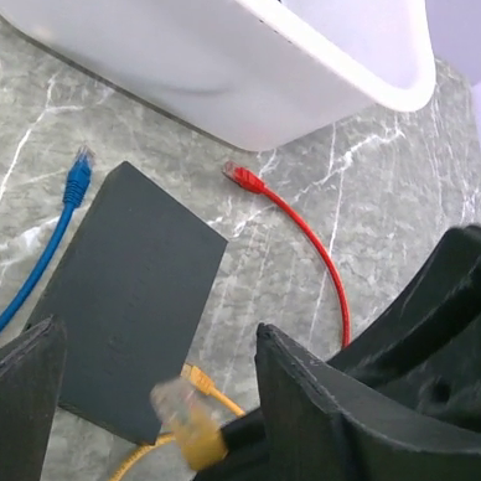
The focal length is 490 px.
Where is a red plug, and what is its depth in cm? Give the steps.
Position in the image: (239, 175)
Edges: (224, 164), (264, 191)
Size in the image = sqrt((264 - 224)**2 + (191 - 164)**2) = 48 px
Actual size ~ 4.3 cm
Depth = focal length * actual size / size in the image = 490 * 4.3 / 48 = 43.9 cm
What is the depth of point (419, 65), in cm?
36.3
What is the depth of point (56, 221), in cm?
31.6
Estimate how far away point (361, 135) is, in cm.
56.6
